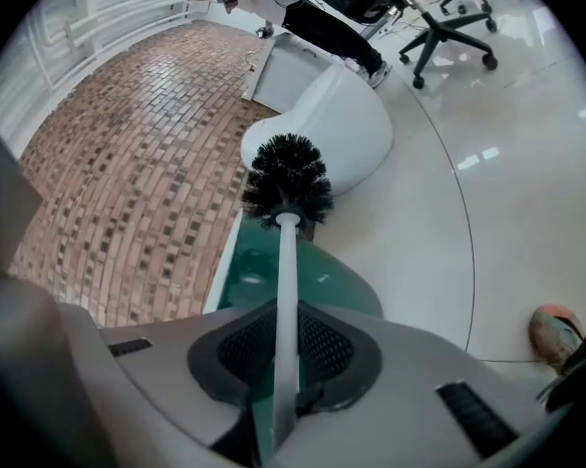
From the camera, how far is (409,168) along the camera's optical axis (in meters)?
0.51

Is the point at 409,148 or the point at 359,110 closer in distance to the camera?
the point at 359,110

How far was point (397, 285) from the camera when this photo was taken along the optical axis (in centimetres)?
45.4

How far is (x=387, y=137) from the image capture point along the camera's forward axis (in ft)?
1.83

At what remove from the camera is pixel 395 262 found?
1.603ft

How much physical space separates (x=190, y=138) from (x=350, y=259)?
1.14m

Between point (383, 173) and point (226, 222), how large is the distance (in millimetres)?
841

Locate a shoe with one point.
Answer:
[558,335]

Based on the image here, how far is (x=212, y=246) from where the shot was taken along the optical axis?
732 millimetres

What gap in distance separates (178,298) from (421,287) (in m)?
0.99

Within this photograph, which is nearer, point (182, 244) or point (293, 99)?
point (182, 244)

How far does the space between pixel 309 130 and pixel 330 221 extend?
1.772 feet

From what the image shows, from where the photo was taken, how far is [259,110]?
0.99 meters

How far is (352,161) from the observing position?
61.4 centimetres

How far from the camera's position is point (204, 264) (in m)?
0.70

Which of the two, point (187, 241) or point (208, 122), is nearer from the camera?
point (187, 241)

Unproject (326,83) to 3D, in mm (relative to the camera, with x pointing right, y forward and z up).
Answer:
(124, 396, 540)

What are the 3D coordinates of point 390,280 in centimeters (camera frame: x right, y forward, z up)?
(35.0, 48.5, -16.9)

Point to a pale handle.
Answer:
(283,305)
